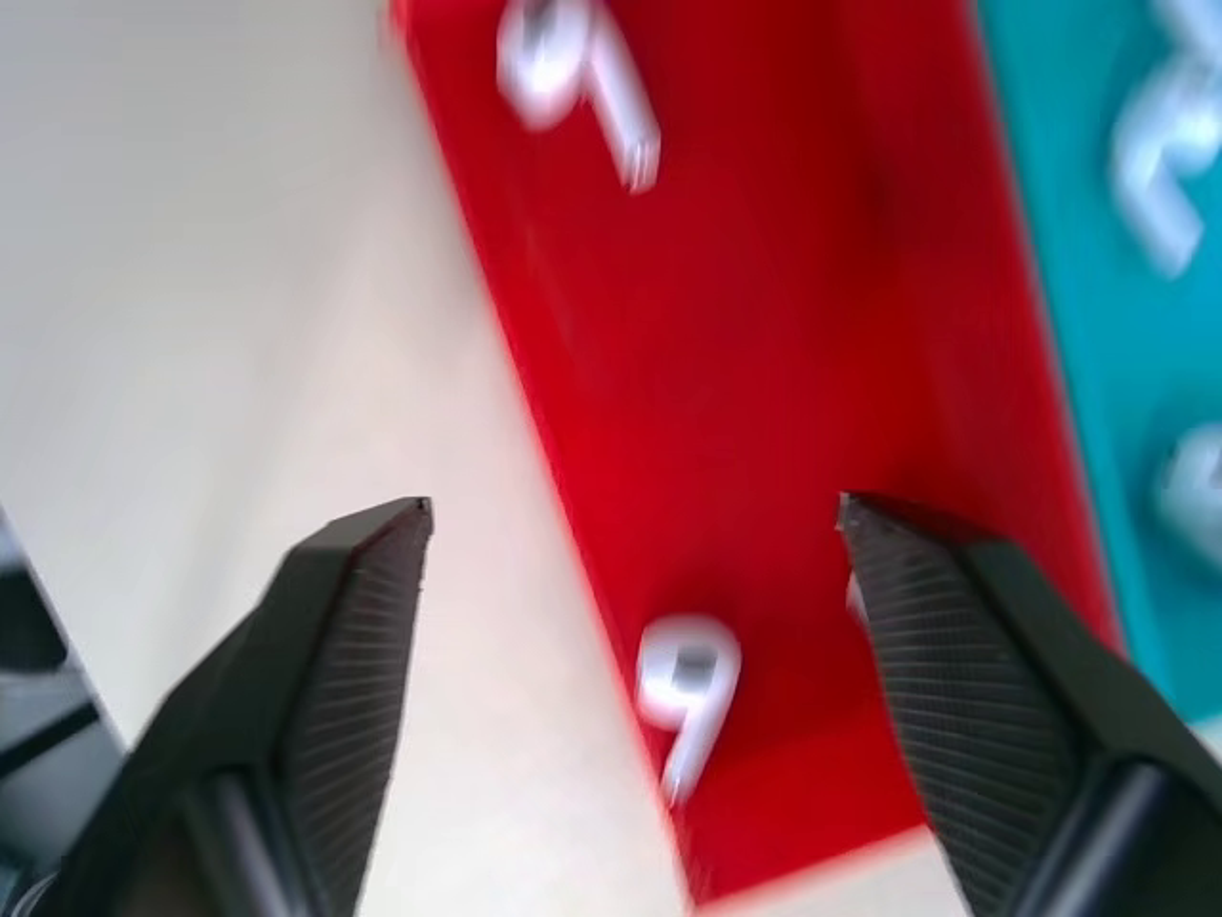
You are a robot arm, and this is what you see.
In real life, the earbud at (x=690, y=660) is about 38 mm long.
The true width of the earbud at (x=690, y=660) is 18 mm.
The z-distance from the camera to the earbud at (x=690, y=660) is 160 mm.
